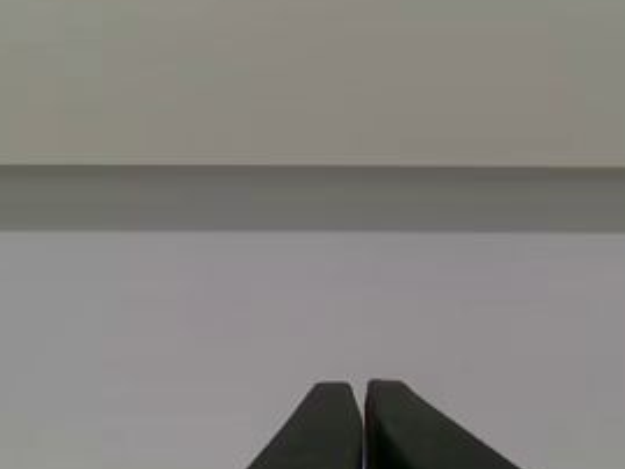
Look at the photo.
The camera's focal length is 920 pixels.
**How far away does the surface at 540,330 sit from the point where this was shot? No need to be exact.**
47 centimeters.

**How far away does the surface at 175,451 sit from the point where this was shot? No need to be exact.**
48 centimeters.

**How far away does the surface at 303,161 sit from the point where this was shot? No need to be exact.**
41 centimeters.

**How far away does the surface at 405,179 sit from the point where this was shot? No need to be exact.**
45 centimeters.

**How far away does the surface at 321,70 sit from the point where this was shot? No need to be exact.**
40 centimeters.

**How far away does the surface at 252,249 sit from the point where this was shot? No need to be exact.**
45 centimeters.

